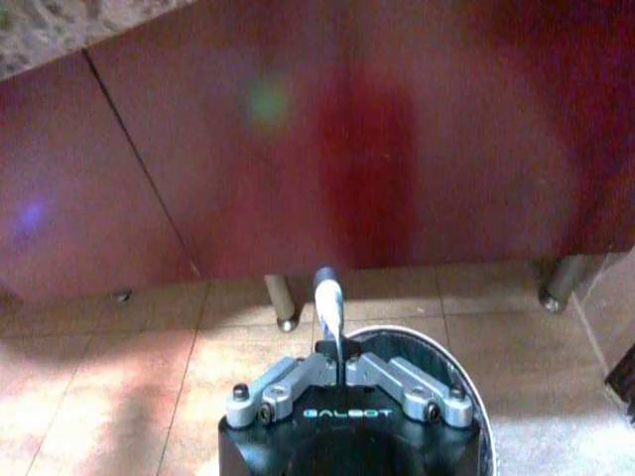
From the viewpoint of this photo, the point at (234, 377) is 77.4 centimeters away.
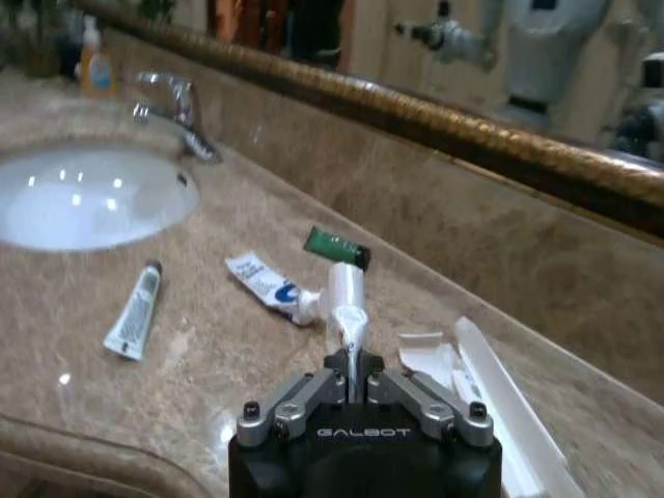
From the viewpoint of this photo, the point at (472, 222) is 45.3 centimeters away.
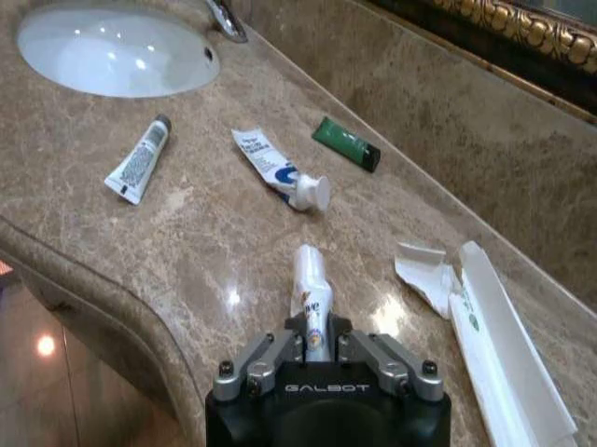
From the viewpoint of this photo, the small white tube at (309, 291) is 23.2 centimeters away.
